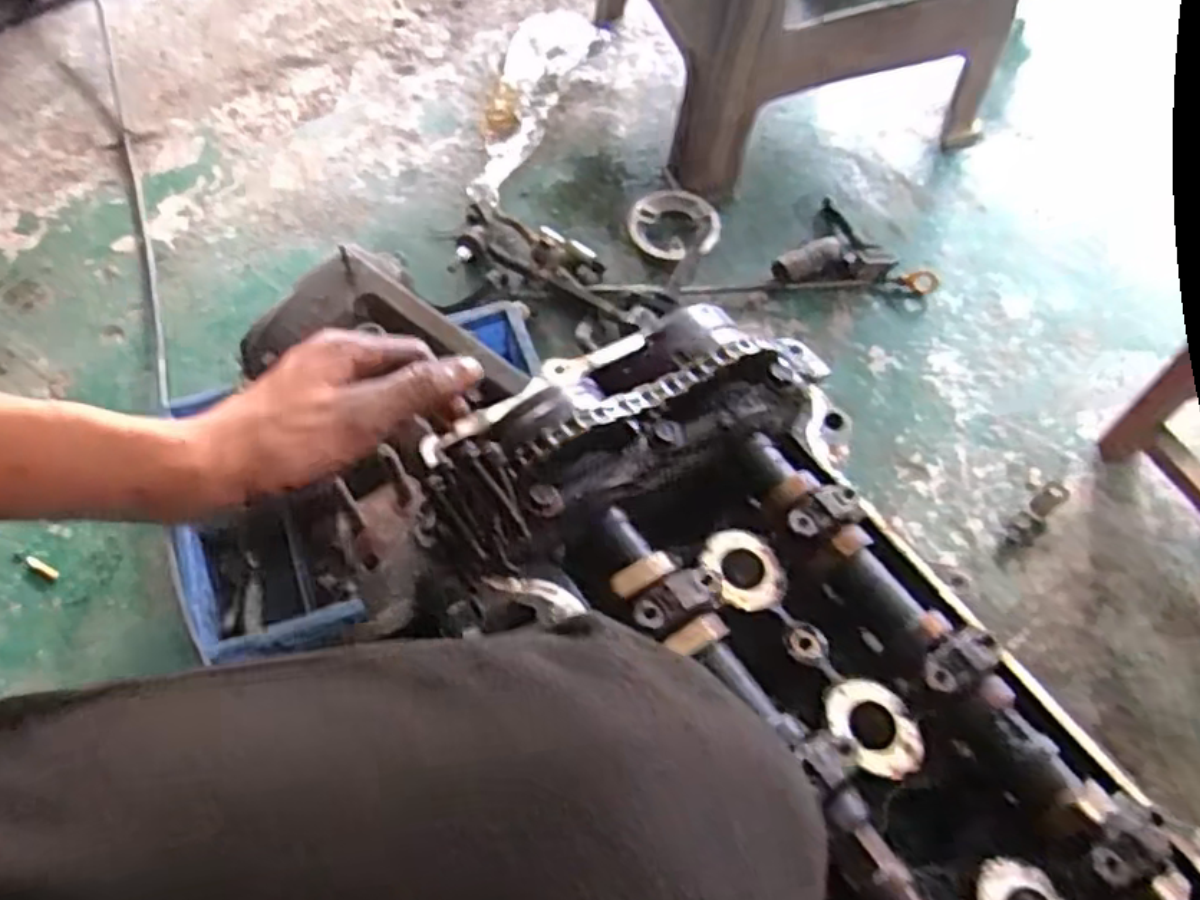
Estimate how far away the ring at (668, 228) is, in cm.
123.3
